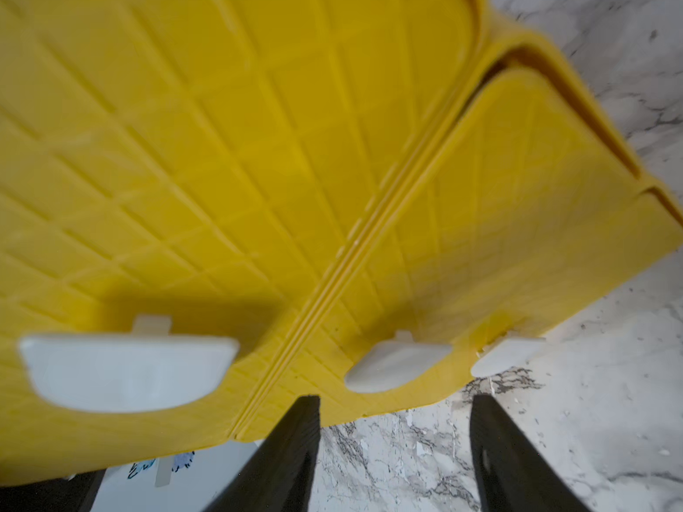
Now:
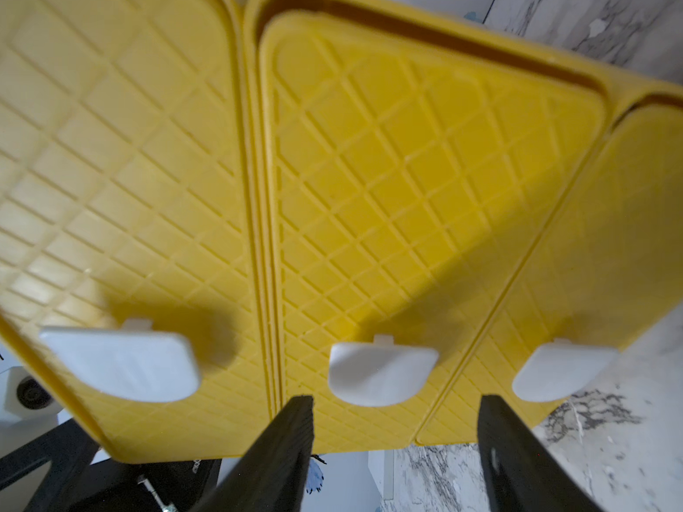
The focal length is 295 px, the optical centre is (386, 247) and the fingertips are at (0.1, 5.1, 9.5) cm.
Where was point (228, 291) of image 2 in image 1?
[291, 290]
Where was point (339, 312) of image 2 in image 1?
[381, 311]
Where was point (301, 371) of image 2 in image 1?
[307, 363]
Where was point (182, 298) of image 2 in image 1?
[232, 296]
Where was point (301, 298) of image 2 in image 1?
[357, 299]
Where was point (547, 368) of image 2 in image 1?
[501, 355]
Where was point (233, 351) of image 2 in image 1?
[253, 348]
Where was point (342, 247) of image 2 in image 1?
[425, 261]
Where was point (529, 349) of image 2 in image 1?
[487, 339]
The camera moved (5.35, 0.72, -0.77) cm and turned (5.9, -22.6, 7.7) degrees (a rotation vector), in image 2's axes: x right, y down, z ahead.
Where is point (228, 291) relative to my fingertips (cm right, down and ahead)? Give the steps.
Same point in image 1: (291, 290)
Lens distortion: small
Corrected for the turn = (291, 290) rotated by (-5.9, 22.6, -7.7) degrees = (418, 324)
Disparity in x = 418 − 228 = 190 px
Pixels from centre = 418 − 386 = 32 px
Depth = (focal length × move right − pixels from centre × move ahead) ÷ disparity = (295 × 5.35 − 32 × (-0.77)) ÷ 190 = (1578.25 − (-24.64)) ÷ 190 = 1602.89 ÷ 190 = 8.4 cm
Right of the camera = (x − centre x) × depth ÷ focal length = (228 − 386) × 8.4 ÷ 295 = -4.5 cm
Down from the camera = (y − centre y) × depth ÷ focal length = (291 − 247) × 8.4 ÷ 295 = 1.3 cm
From the fingertips = (right, down, depth) − fingertips = (-4.5, 1.3, 8.4) − (0.1, 5.1, 9.5) = (-4.6, -3.8, -1.1) cm
If I closed now, would that point be between the fingertips? no
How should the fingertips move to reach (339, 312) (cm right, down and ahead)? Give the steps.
Same point in image 1: (381, 311)
Lens distortion: small
Corrected for the turn = (381, 311) rotated by (-5.9, 22.6, -7.7) degrees = (517, 342)
Disparity in x = 517 − 339 = 178 px
Pixels from centre = 517 − 386 = 131 px
Depth = (focal length × move right − pixels from centre × move ahead) ÷ disparity = (295 × 5.35 − 131 × (-0.77)) ÷ 178 = (1578.25 − (-100.87)) ÷ 178 = 1679.12 ÷ 178 = 9.4 cm
Right of the camera ≈ -1.5 cm
Down from the camera ≈ 1.9 cm
From the fingertips = (right, down, depth) − fingertips = (-1.5, 1.9, 9.4) − (0.1, 5.1, 9.5) = (-1.6, -3.2, -0.1) cm
If I closed now, would that point be between the fingertips? no
